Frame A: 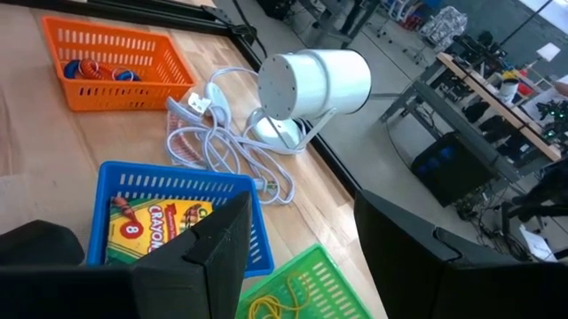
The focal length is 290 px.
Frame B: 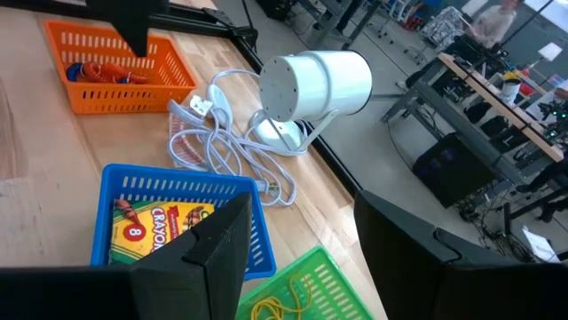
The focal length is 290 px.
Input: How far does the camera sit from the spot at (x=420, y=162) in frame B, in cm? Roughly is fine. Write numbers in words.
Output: two hundred fifty-eight centimetres
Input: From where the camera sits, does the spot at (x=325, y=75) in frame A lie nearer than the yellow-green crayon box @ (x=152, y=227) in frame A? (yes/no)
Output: no
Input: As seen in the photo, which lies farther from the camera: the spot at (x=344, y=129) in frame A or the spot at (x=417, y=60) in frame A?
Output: the spot at (x=417, y=60) in frame A
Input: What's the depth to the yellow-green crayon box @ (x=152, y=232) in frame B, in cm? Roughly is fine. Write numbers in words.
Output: twenty-six centimetres
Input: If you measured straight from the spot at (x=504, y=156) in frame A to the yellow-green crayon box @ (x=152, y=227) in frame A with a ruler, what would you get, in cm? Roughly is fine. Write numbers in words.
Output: two hundred seventy-four centimetres
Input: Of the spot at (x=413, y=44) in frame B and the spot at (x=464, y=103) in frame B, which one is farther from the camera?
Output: the spot at (x=413, y=44) in frame B
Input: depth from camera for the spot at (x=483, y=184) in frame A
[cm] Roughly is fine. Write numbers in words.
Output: two hundred twenty-two centimetres
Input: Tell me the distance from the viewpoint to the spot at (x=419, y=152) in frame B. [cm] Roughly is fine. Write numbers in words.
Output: two hundred ninety-eight centimetres
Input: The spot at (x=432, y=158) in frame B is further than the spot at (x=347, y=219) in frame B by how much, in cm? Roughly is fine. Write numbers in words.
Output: two hundred three centimetres
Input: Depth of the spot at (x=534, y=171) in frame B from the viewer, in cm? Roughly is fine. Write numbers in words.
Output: two hundred twenty-one centimetres
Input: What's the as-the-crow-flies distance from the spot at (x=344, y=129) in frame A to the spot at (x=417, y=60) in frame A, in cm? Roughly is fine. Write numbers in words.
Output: three hundred three centimetres
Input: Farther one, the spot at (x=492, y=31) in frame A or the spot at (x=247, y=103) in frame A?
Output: the spot at (x=492, y=31) in frame A
